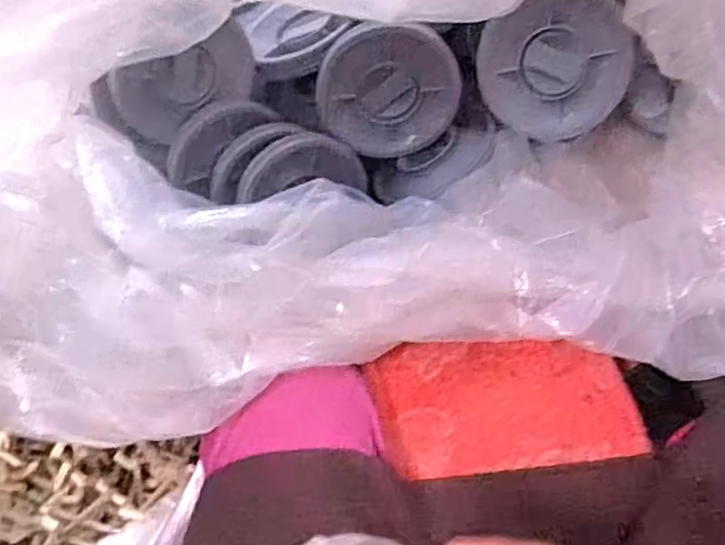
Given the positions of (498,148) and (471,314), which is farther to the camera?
(498,148)

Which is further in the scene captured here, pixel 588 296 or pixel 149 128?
pixel 149 128

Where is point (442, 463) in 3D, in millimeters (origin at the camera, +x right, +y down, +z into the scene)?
(56, 134, 458)

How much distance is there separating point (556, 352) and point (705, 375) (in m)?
0.104

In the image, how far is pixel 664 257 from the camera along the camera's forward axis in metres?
0.474

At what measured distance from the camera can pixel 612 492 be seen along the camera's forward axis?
43.5cm

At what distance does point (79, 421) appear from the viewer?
445mm

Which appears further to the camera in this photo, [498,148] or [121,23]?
[498,148]

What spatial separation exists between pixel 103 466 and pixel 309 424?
0.978 ft

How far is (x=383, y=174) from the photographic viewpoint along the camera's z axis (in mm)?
673

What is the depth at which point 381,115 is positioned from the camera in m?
0.645

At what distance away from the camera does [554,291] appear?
18.31 inches

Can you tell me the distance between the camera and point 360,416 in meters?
0.448

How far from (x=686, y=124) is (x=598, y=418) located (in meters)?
0.243

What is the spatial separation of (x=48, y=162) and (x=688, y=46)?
0.459 meters

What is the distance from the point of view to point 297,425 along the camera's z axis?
1.438 ft

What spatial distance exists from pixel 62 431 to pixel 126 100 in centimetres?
30.7

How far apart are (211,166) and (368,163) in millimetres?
161

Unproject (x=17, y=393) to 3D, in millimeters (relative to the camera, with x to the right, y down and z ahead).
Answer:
(-243, 85, 458)

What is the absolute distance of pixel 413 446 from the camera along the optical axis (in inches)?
18.25

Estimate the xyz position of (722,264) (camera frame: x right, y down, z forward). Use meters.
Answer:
(0.262, -0.006, 0.474)
